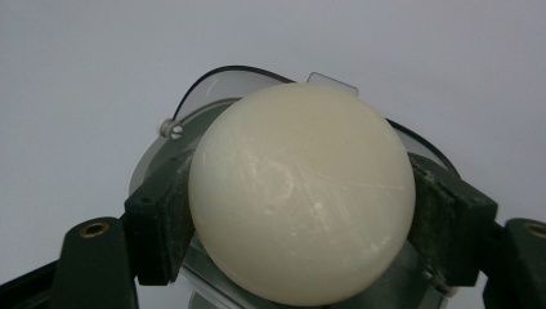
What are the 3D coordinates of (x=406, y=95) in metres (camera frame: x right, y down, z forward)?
(0.084, -0.037, 0.175)

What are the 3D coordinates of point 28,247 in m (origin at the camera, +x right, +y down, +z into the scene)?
(-0.147, 0.056, 0.167)

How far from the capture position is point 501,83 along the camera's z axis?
17.0cm

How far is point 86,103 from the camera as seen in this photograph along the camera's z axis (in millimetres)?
212

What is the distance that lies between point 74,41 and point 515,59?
340 millimetres

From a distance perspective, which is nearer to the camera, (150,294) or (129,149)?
(150,294)

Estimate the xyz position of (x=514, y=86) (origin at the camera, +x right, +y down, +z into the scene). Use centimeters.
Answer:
(14.6, -4.1, 16.8)

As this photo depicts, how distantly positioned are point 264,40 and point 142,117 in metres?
0.11

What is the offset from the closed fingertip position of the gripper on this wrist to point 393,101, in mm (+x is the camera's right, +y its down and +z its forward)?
(67, -40, 63)

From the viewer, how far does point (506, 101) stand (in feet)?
0.54

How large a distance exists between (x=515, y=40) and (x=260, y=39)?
0.562 feet

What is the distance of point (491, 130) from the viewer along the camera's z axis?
0.16 meters

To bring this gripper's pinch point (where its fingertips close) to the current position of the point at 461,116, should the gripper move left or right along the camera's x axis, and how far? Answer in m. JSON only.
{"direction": "right", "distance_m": 0.103}

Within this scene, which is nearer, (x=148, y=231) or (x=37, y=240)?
(x=148, y=231)

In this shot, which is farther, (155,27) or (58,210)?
(155,27)

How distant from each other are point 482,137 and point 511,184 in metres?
0.03

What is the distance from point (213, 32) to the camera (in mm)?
225

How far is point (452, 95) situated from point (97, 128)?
0.784ft

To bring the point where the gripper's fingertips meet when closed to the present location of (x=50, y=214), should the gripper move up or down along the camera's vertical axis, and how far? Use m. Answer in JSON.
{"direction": "down", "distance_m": 0.031}

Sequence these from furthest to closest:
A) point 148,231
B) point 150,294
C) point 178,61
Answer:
point 178,61 > point 150,294 > point 148,231

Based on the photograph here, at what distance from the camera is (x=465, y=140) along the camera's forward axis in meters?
0.16

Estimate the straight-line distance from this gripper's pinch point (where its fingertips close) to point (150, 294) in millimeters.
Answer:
105

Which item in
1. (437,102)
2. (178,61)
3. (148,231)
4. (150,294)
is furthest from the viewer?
(178,61)

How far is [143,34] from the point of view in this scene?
23.7 centimetres

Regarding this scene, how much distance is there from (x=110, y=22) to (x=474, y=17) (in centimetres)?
29.5

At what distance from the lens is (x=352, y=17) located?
21.1 cm

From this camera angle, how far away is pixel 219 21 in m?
0.23
